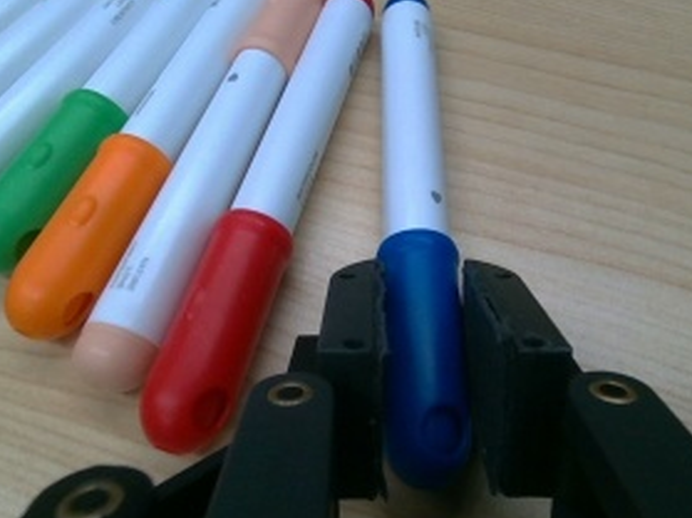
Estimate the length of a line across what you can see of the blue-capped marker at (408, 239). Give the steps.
Physical size ≈ 1.2 cm
Edges: (382, 240), (449, 238)
Apparent size = √((449 - 382)² + (240 - 238)²) = 67 px
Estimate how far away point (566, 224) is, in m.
0.130
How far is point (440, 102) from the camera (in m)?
0.152
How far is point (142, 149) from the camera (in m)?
0.119
